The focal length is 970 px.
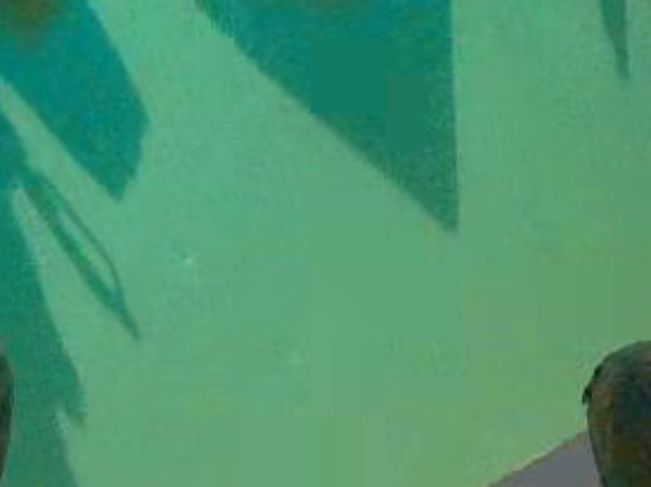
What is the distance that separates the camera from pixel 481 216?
0.28 meters

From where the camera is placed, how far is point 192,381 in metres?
0.25

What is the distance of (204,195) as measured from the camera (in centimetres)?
23.1

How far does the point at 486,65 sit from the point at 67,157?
114 mm

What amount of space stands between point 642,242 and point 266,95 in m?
0.14

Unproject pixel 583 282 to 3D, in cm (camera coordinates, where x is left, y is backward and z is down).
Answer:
(-8.0, -30.5, 1.3)

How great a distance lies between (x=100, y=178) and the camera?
0.709 ft

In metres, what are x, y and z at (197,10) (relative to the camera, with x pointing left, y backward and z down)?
(0.029, -0.215, -0.051)

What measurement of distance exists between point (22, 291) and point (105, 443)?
0.05 metres

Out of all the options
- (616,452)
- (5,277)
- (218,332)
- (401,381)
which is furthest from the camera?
(401,381)

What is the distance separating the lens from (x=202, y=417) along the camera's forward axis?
253 mm

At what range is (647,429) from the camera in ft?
0.31

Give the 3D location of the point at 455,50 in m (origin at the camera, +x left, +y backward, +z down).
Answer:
(-0.033, -0.253, -0.049)

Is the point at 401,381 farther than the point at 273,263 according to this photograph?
Yes

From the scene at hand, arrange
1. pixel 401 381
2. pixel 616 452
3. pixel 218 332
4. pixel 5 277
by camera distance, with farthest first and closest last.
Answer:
pixel 401 381, pixel 218 332, pixel 5 277, pixel 616 452

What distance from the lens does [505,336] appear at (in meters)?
0.30

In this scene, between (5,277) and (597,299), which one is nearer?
(5,277)

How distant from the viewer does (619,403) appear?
0.320 ft

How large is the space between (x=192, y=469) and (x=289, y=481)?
3.3cm

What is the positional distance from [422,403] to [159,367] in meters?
0.09

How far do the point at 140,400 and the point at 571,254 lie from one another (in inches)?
5.47

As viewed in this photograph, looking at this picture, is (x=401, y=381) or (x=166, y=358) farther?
(x=401, y=381)

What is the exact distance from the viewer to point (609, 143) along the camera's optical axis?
0.951 feet
